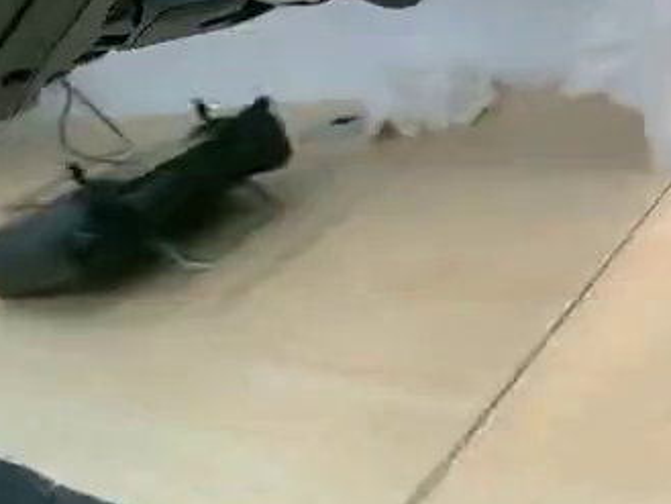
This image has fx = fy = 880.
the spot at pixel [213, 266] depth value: 56 centimeters.
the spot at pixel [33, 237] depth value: 59 centimeters.
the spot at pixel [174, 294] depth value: 54 centimeters.
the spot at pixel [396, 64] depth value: 76 centimeters.
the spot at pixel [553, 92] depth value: 65 centimeters.
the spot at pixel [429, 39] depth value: 73 centimeters.
